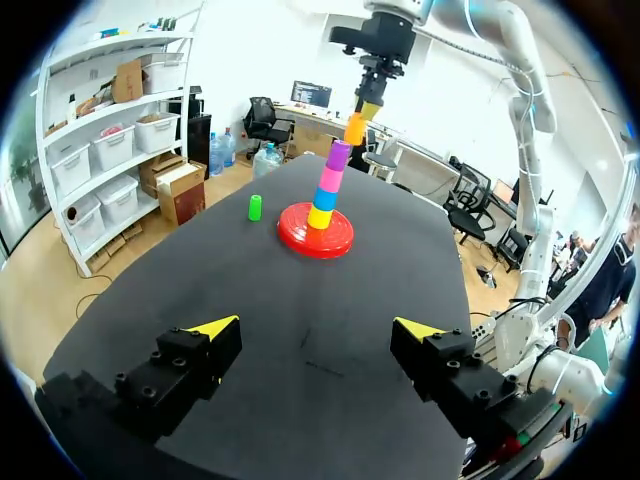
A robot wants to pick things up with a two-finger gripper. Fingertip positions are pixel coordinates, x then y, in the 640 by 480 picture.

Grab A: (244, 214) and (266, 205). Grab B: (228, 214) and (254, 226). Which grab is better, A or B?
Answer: A

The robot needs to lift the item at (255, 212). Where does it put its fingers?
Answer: [[245, 209], [265, 210]]

